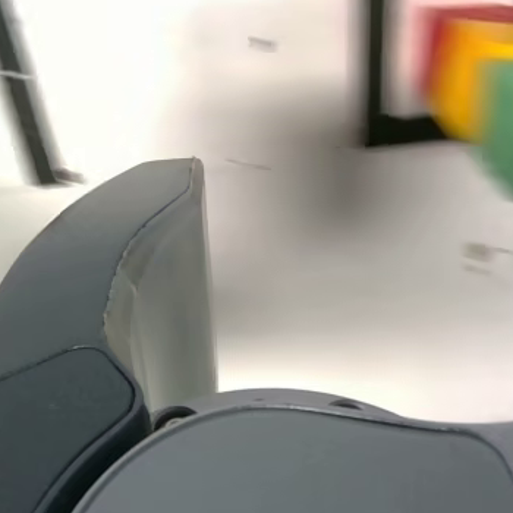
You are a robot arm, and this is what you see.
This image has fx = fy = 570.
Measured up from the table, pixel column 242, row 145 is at 0 cm.
